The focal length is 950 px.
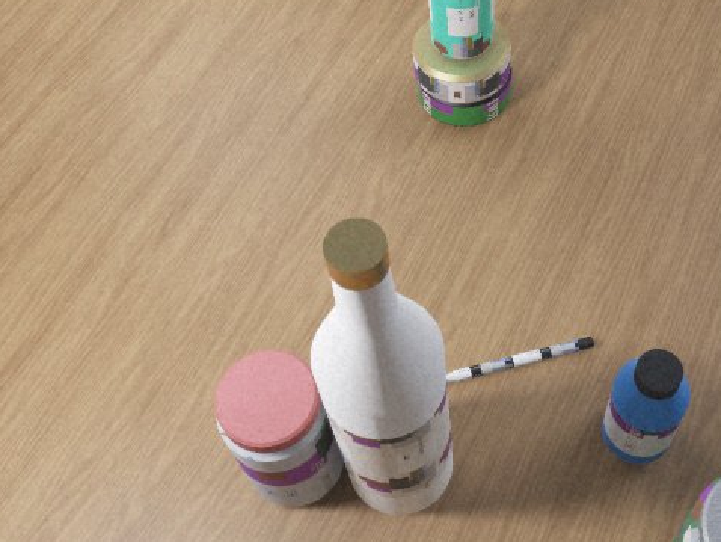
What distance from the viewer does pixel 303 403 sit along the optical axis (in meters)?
0.60

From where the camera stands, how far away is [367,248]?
0.44m

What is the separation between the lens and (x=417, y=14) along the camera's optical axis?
928 mm

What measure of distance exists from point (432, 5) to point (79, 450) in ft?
1.44

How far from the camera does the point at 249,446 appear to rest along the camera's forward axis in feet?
1.95

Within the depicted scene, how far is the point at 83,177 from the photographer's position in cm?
86.6

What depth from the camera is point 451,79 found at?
0.79 meters

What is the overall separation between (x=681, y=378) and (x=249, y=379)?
0.898ft

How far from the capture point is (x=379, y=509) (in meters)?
0.68

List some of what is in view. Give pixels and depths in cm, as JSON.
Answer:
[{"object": "can", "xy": [462, 73], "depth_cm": 79.2}, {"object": "pen", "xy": [521, 360], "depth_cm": 72.2}]

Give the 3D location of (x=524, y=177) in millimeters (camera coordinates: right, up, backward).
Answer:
(142, 81, -817)

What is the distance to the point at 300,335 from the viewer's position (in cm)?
76.2

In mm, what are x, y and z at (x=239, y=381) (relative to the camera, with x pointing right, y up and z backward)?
(-76, -69, -614)
